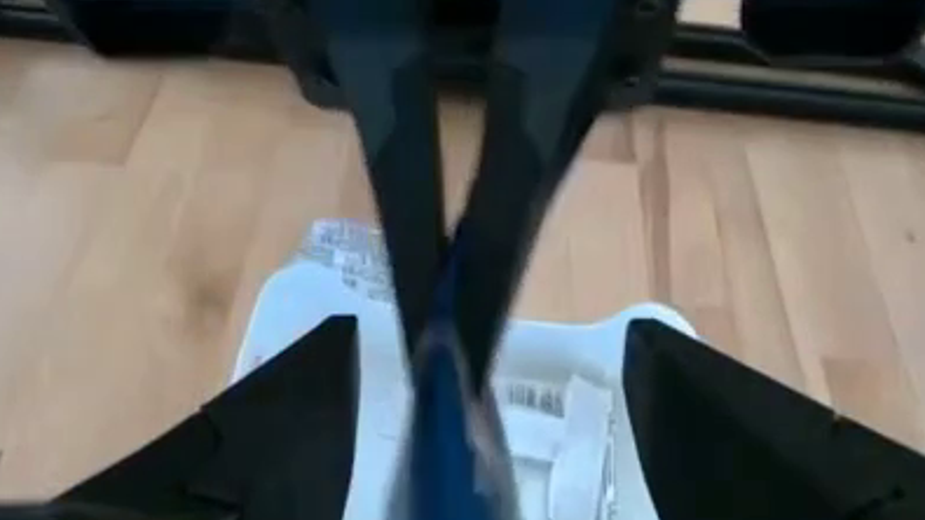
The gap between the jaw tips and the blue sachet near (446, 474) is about 1.9 centimetres.
